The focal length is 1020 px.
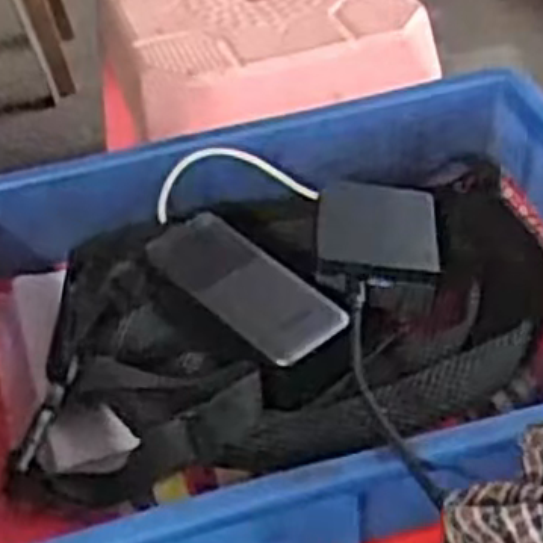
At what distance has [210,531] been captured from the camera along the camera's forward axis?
1.464 feet

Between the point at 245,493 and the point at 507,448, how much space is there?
12.0 cm

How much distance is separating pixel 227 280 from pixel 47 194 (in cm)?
14.2

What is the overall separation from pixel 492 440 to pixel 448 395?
0.290 ft

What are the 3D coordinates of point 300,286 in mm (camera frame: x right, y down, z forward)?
(16, 8, 579)

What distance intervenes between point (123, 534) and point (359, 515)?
11.1 cm

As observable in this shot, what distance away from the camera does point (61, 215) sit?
0.650m

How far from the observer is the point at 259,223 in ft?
2.185

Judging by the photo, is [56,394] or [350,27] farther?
[350,27]

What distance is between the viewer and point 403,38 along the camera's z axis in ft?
3.050

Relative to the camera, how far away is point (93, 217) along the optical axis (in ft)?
2.152

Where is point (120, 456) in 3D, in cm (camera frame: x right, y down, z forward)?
(-8.2, 10.0, 55.3)

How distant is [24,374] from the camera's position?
0.601 meters

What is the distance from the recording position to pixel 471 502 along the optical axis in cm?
35.2

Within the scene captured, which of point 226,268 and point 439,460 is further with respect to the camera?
point 226,268

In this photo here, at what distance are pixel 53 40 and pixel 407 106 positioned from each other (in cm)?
128.8

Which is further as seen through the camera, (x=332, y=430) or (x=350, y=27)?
(x=350, y=27)

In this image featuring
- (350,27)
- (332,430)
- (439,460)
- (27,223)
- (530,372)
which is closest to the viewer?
(439,460)

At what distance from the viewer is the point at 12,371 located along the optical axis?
0.606 m

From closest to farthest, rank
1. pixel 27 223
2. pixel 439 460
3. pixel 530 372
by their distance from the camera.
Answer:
pixel 439 460
pixel 530 372
pixel 27 223

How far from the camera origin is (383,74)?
0.946 m

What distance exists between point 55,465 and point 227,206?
0.205m

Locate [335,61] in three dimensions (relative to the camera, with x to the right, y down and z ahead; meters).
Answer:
(0.058, -0.191, 0.916)
